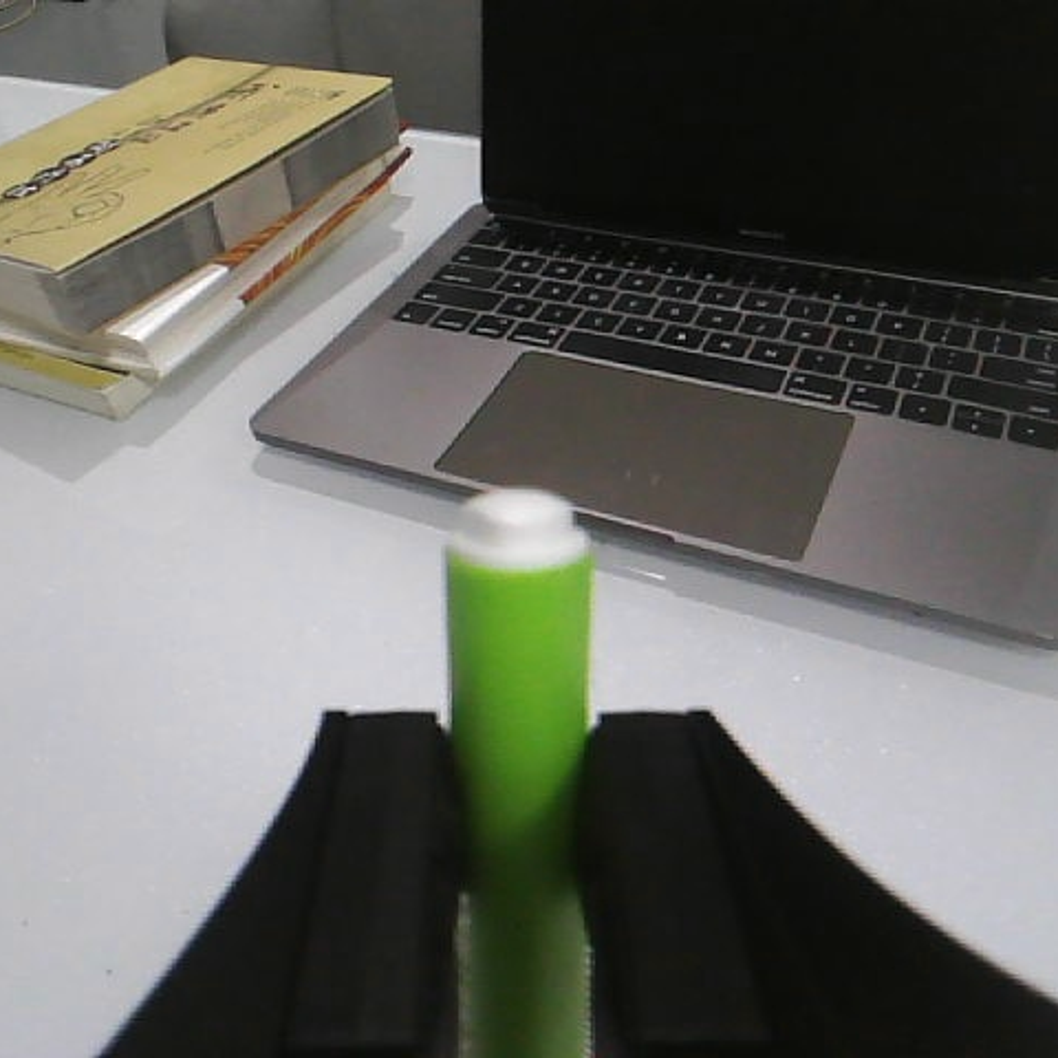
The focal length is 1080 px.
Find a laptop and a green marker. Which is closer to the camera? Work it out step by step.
Laptop: at (774, 298), depth ≈ 47.7 cm
Green marker: at (519, 552), depth ≈ 9.9 cm
Depths: 9.9 < 47.7
Closer: green marker
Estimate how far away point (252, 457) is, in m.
0.429
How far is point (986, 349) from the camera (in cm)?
43.6
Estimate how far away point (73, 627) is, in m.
0.365
